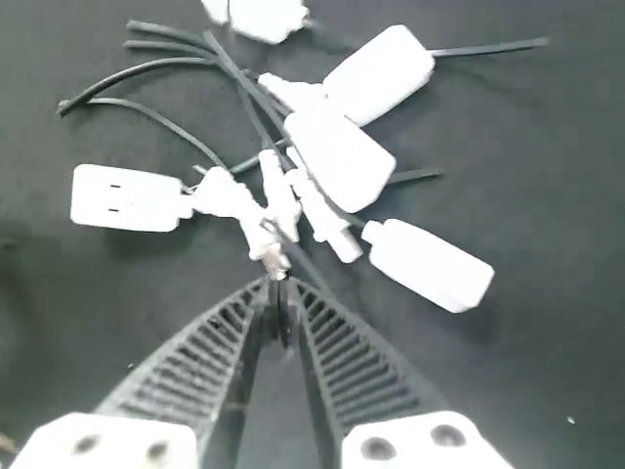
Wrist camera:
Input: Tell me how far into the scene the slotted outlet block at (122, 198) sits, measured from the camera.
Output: I'd estimate 223 mm.
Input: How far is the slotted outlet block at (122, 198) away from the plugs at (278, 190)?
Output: That's roughly 78 mm.
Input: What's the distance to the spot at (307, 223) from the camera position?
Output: Around 231 mm.
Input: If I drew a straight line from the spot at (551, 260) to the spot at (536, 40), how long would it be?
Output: About 117 mm, straight-line.
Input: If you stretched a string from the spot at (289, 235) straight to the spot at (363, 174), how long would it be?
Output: Roughly 47 mm.
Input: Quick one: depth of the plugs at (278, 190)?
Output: It's roughly 224 mm from the lens.
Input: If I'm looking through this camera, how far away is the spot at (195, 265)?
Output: It's about 233 mm away.
